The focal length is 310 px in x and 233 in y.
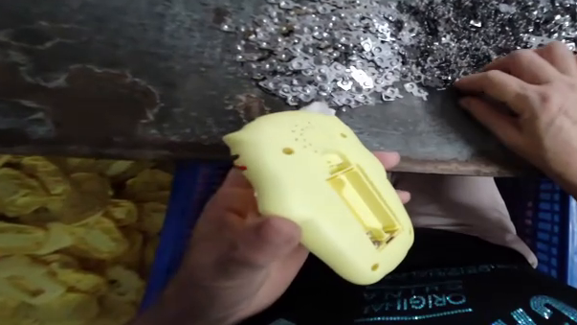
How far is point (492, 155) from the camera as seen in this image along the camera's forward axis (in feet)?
0.682

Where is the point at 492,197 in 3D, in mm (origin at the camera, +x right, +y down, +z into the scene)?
(247, 63, 342)

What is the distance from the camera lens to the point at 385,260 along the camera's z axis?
0.501 ft

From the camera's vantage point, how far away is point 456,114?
0.718 feet

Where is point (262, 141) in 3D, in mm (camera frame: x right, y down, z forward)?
(-9, -12, 150)

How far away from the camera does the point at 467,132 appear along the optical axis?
0.216m

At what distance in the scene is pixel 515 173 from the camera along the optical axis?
20.0 centimetres

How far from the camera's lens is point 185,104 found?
0.271 metres

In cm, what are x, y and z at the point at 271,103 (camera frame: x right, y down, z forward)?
(-1.0, -5.7, 25.4)

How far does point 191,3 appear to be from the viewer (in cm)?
27.8

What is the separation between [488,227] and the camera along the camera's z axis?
31.1cm

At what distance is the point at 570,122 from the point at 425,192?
0.245 m

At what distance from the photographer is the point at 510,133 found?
177mm

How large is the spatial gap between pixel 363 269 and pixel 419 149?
0.412 feet
